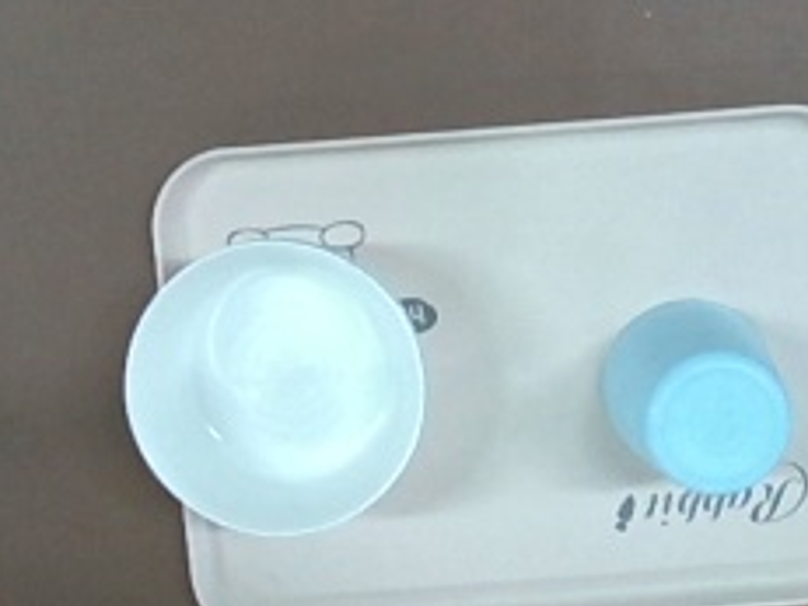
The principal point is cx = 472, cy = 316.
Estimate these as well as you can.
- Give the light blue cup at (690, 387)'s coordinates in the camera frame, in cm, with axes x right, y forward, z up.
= (8.1, 50.5, -2.6)
